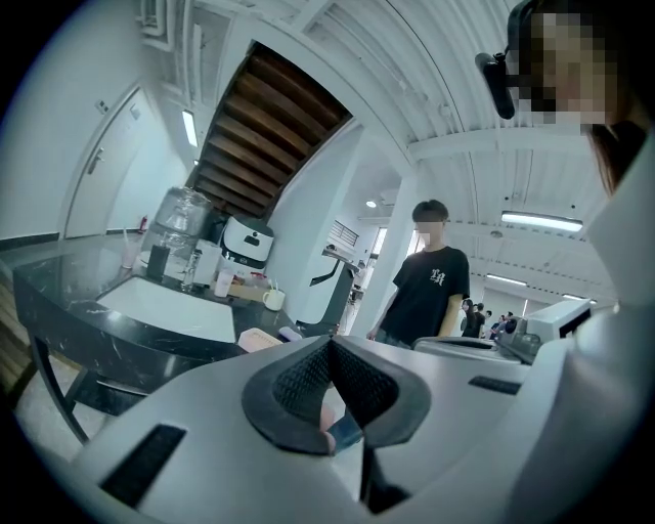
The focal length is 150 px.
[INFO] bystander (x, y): (433, 282)
